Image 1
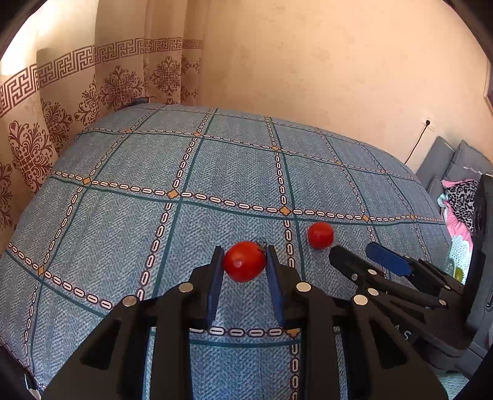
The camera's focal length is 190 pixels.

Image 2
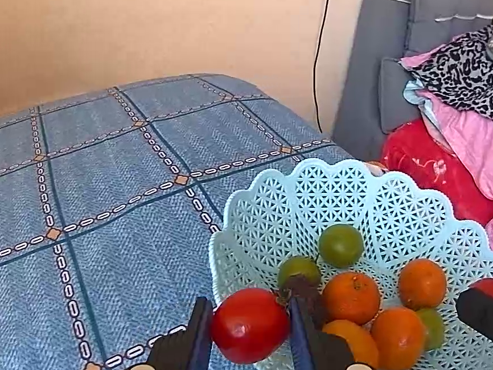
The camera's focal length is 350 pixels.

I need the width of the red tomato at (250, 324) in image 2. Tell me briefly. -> Close to 25 millimetres.
